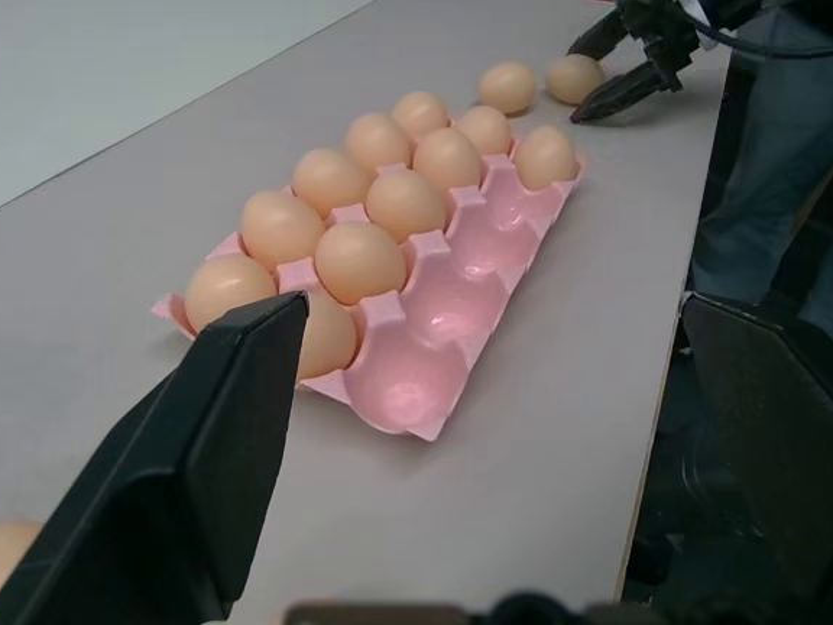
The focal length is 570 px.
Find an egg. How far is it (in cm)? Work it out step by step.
Position in the image: (230, 281)
Edges: (186, 303), (262, 267)
Span in the image = √((262 − 186)² + (303 − 267)²) = 84 px
True span ≈ 3.3 cm
Depth = focal length × true span ÷ span in the image = 570 × 3.3 ÷ 84 = 22.4 cm
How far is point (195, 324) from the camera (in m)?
0.23
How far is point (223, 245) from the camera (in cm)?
26.4
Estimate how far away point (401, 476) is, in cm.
21.3
